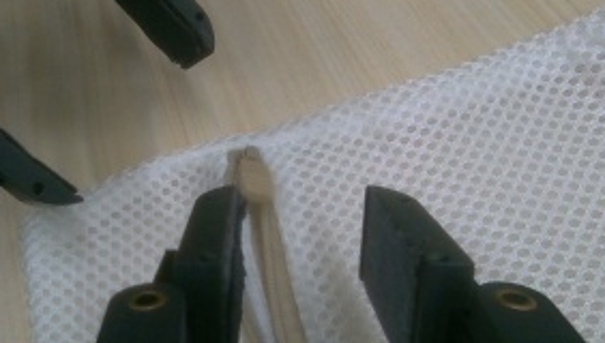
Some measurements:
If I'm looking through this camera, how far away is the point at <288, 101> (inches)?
6.7

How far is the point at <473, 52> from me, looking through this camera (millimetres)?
172

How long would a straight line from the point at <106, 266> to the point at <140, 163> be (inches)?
1.5

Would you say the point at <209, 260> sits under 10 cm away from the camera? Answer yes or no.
yes

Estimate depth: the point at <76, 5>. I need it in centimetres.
20.0

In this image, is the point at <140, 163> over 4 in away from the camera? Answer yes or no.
yes

